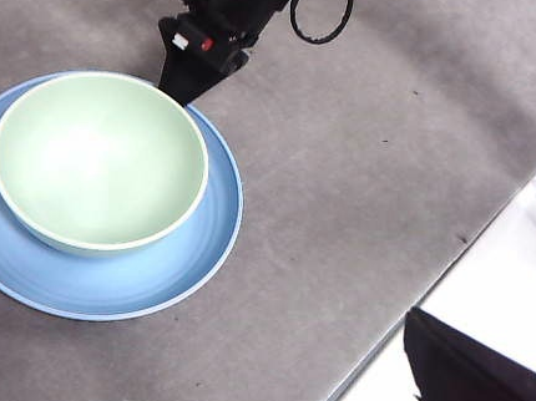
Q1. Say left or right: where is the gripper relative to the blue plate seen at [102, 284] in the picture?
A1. right

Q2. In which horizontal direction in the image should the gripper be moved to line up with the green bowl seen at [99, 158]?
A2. left

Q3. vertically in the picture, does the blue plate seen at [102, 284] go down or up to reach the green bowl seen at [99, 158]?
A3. up

